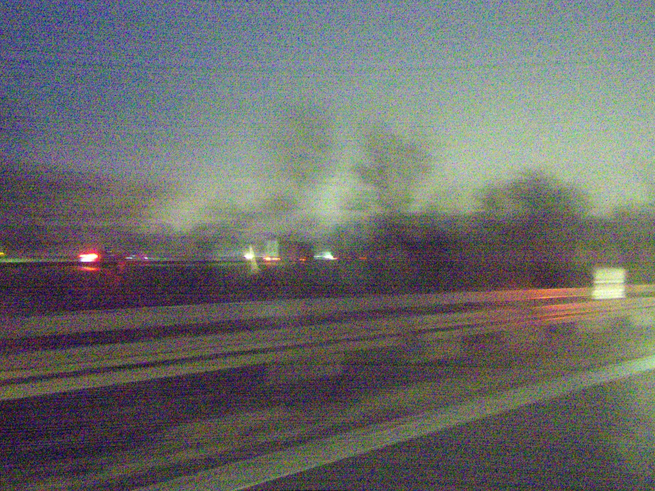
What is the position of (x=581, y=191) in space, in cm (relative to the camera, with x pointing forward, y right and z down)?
(2540, 1565, -320)

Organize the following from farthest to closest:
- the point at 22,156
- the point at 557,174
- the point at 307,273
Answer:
the point at 557,174 > the point at 307,273 > the point at 22,156

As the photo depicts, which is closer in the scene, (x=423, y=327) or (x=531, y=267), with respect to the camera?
(x=423, y=327)

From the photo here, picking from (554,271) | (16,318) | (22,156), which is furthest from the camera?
(554,271)

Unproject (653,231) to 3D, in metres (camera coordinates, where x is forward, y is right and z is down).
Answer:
(20.62, 16.21, -0.67)

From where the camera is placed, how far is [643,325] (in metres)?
8.43

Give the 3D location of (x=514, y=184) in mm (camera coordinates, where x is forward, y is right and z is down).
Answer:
(26657, 12123, -3797)

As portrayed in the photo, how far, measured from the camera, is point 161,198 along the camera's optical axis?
27.2ft

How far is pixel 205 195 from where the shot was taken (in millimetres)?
14417

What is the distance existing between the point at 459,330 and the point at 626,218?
886 inches

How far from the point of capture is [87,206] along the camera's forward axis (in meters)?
7.12

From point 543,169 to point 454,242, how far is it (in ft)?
54.7

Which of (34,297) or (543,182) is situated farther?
(543,182)

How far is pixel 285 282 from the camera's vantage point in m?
10.3

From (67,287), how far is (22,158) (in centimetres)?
242

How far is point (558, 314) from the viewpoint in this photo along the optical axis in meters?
6.44

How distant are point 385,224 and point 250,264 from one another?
6.23 meters

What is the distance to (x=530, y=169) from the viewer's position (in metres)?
27.1

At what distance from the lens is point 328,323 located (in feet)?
29.4

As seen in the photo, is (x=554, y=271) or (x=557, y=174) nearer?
(x=554, y=271)

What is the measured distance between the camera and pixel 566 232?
1539 cm

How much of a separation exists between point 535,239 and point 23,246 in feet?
52.4

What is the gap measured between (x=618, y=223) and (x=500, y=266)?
11859 millimetres
